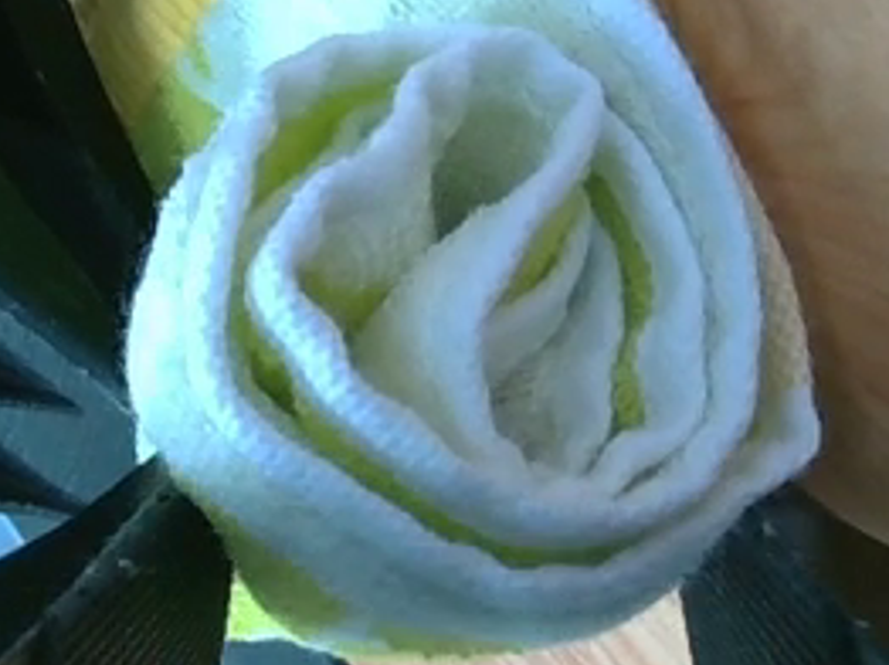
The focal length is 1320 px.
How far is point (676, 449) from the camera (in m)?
0.114
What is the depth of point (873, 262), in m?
0.120
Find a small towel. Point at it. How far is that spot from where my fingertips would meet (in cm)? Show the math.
Where the fingertips would meet: at (457, 463), depth ≈ 14.9 cm
Small towel: at (469, 374), depth ≈ 10.9 cm
Forward = object depth − fingertip depth = 10.9 − 14.9 = -4.0 cm
Right of the fingertips ≈ 0.1 cm
Down from the fingertips ≈ -1.3 cm
Straight-line distance = √(forward² + right² + down²) = √((-4.0)² + 0.1² + (-1.3)²) = 4.2 cm
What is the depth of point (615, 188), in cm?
11.9
